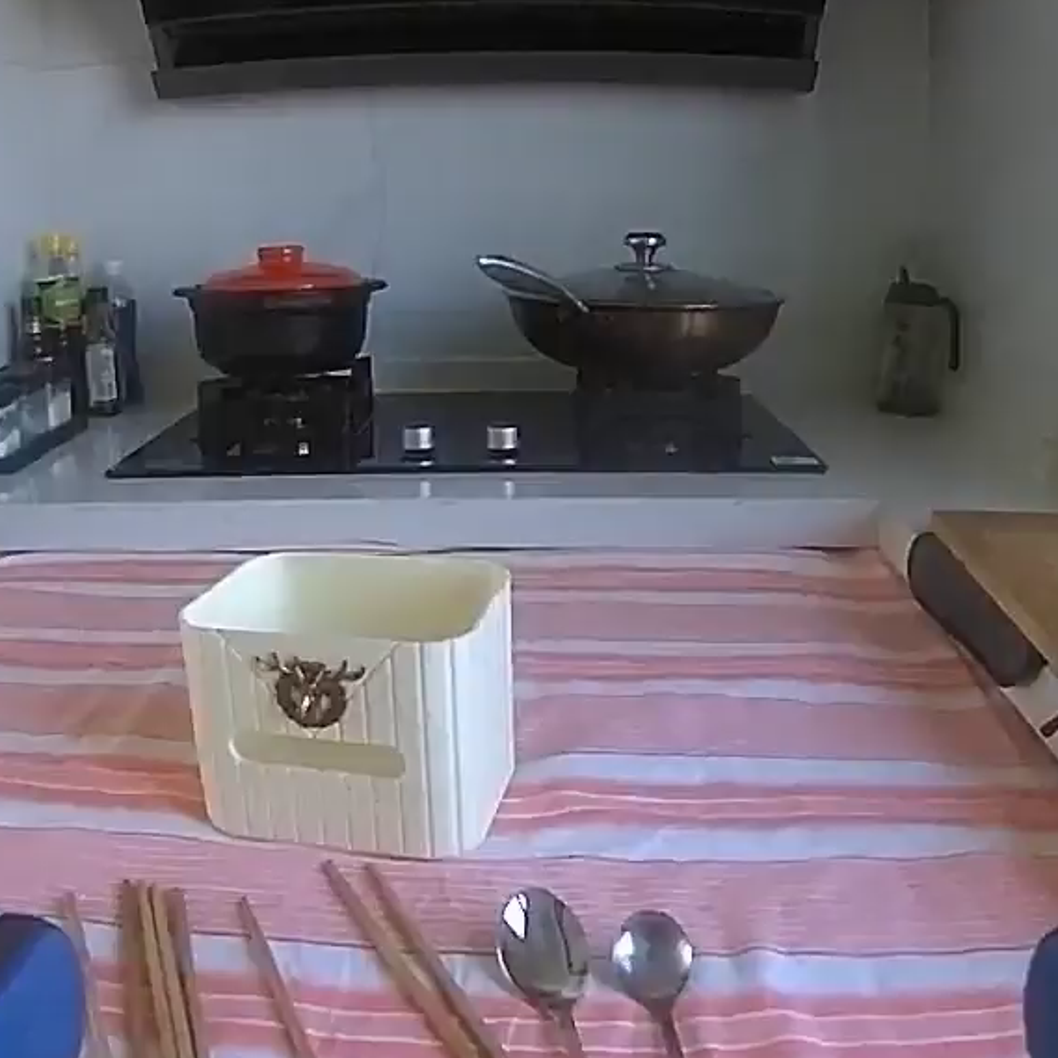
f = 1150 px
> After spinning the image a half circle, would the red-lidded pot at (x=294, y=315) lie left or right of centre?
right
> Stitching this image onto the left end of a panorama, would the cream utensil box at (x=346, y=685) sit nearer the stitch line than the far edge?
no
